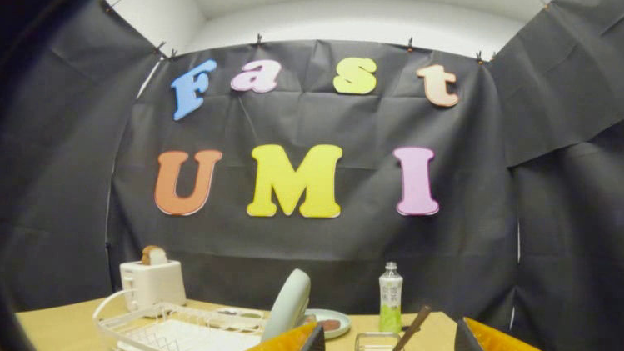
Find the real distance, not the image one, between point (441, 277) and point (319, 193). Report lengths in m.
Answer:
0.598
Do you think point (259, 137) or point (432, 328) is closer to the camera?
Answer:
point (432, 328)
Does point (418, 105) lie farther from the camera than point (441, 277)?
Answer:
Yes.
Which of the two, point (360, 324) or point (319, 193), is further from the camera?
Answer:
point (319, 193)
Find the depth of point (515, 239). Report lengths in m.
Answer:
0.803
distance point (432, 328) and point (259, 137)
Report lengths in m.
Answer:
1.009
